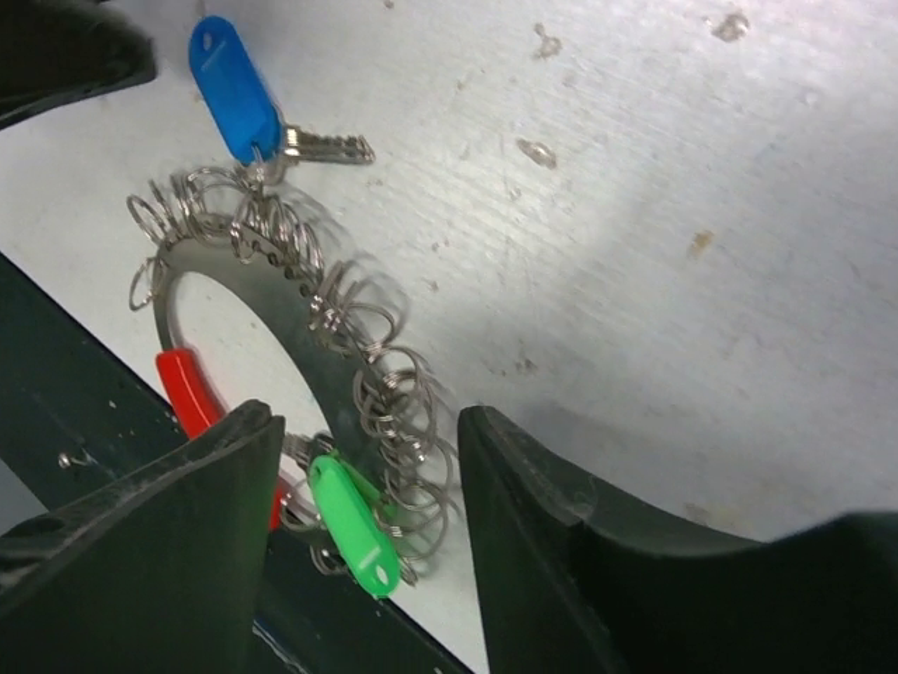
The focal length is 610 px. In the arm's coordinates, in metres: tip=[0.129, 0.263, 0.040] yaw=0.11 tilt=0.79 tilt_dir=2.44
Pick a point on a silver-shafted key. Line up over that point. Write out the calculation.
Silver-shafted key: at (306, 146)
Going straight down, the gripper lands at: (438, 365)
Offset right in the picture ≈ -0.048 m
Offset up in the picture ≈ 0.060 m
Picture right, in the arm's axes = (cos(yaw), sin(yaw)) = (cos(0.11), sin(0.11)) = (0.994, 0.110)
Picture up, in the arm's axes = (-sin(yaw), cos(yaw)) = (-0.110, 0.994)
Move = offset right · picture right + offset up · picture up = -0.048 · (0.994, 0.110) + 0.060 · (-0.110, 0.994) = (-0.054, 0.054) m
Goal = tip + move = (0.129, 0.263) + (-0.054, 0.054) = (0.075, 0.317) m
Length of the move = √((-0.054)² + 0.054²) = 0.076 m
Lined up already (within 0.02 m)? 0.076 ≥ 0.02, so no
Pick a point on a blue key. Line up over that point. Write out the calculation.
Blue key: at (232, 87)
Going straight down, the gripper lands at: (438, 365)
Offset right in the picture ≈ -0.071 m
Offset up in the picture ≈ 0.076 m
Picture right, in the arm's axes = (cos(yaw), sin(yaw)) = (cos(0.11), sin(0.11)) = (0.994, 0.110)
Picture up, in the arm's axes = (-sin(yaw), cos(yaw)) = (-0.110, 0.994)
Move = offset right · picture right + offset up · picture up = -0.071 · (0.994, 0.110) + 0.076 · (-0.110, 0.994) = (-0.079, 0.068) m
Goal = tip + move = (0.129, 0.263) + (-0.079, 0.068) = (0.050, 0.331) m
Length of the move = √((-0.079)² + 0.068²) = 0.104 m
Lined up already (within 0.02 m)? 0.104 ≥ 0.02, so no
